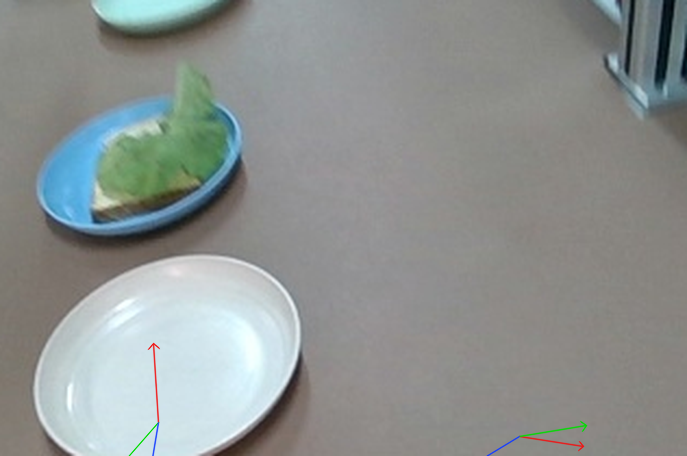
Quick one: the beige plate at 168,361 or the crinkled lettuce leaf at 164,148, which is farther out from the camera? The crinkled lettuce leaf lies farther out.
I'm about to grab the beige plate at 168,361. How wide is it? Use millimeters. The beige plate at 168,361: about 199 millimeters.
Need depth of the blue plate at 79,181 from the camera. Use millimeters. The camera is 806 millimeters from the blue plate at 79,181.
